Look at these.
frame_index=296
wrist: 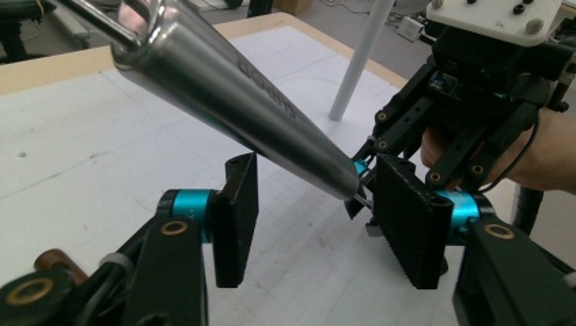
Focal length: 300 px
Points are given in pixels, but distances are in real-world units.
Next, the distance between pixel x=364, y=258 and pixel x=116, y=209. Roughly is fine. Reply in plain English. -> Between pixel x=364, y=258 and pixel x=116, y=209, the distance is 23 centimetres.
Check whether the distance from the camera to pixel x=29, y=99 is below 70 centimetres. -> Yes.
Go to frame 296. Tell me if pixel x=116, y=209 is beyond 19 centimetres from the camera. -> Yes.
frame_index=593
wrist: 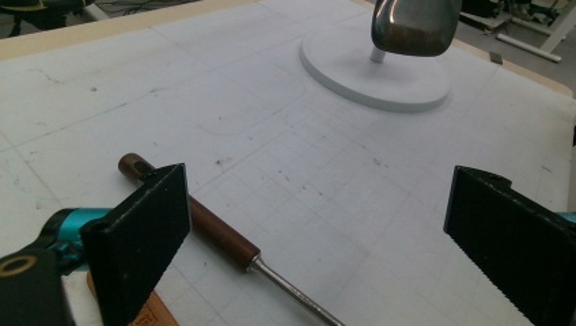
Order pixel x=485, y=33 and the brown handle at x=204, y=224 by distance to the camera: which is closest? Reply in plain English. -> Of pixel x=485, y=33 and the brown handle at x=204, y=224, the camera is closer to the brown handle at x=204, y=224.
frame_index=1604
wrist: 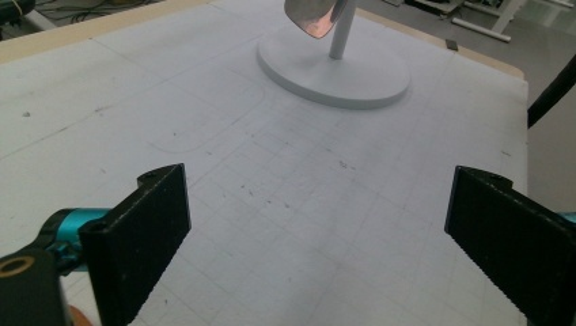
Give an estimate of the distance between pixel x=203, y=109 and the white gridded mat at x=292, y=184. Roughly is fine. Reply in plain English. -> The distance from pixel x=203, y=109 to the white gridded mat at x=292, y=184 is 13 centimetres.
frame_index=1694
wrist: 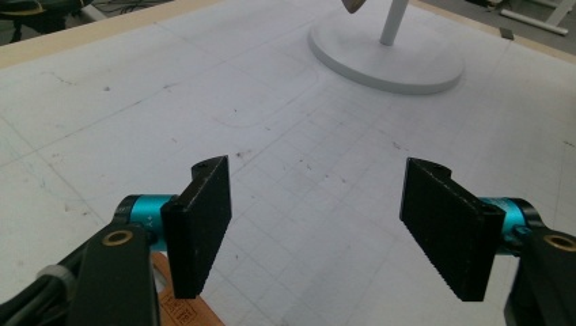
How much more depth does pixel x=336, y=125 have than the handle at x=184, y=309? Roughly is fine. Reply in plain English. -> With the handle at x=184, y=309 set to zero depth, pixel x=336, y=125 sits at 13 centimetres.
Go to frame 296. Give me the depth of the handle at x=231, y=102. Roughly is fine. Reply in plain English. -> From the lens, the handle at x=231, y=102 is about 8 centimetres away.
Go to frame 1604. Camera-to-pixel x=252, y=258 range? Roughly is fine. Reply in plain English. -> Seen from the camera, pixel x=252, y=258 lies at a depth of 20 centimetres.
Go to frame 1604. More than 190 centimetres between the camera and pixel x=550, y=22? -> Yes.
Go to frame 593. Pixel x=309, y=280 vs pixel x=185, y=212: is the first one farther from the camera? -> Yes.
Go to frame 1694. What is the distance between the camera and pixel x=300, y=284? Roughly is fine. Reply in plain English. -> The distance between the camera and pixel x=300, y=284 comes out to 18 centimetres.
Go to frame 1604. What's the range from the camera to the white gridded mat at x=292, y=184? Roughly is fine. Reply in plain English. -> The depth of the white gridded mat at x=292, y=184 is 25 centimetres.
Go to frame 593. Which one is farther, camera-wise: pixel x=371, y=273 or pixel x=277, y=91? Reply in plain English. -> Seen from the camera, of pixel x=371, y=273 and pixel x=277, y=91 the further one is pixel x=277, y=91.
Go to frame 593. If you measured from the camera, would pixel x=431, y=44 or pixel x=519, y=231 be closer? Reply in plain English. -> Of pixel x=431, y=44 and pixel x=519, y=231, the shallower in depth is pixel x=519, y=231.
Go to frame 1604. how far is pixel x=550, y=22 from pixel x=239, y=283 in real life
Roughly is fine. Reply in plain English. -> In the real scene, pixel x=239, y=283 and pixel x=550, y=22 are separated by 401 centimetres, point to point.
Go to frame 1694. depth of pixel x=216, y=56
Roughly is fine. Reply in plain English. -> Pixel x=216, y=56 appears at a camera distance of 35 centimetres.
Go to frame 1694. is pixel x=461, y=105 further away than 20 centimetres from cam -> Yes.
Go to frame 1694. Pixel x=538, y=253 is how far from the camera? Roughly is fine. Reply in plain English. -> The depth at pixel x=538, y=253 is 6 centimetres.
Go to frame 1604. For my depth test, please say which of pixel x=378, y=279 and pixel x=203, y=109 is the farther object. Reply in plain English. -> Of pixel x=378, y=279 and pixel x=203, y=109, the one farther from the camera is pixel x=203, y=109.
